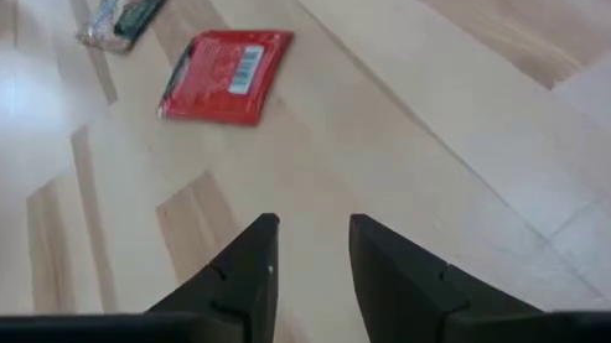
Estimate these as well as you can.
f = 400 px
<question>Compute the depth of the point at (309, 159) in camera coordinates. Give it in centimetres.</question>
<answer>19.0 cm.</answer>
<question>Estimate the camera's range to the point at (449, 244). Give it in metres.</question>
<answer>0.153 m.</answer>
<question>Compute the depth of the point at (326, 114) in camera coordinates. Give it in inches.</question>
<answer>7.8 in.</answer>
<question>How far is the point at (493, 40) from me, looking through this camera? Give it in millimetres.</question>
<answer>184 mm.</answer>
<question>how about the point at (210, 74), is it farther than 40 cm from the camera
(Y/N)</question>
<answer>N.</answer>
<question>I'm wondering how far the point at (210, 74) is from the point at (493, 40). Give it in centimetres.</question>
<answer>14.9 cm.</answer>
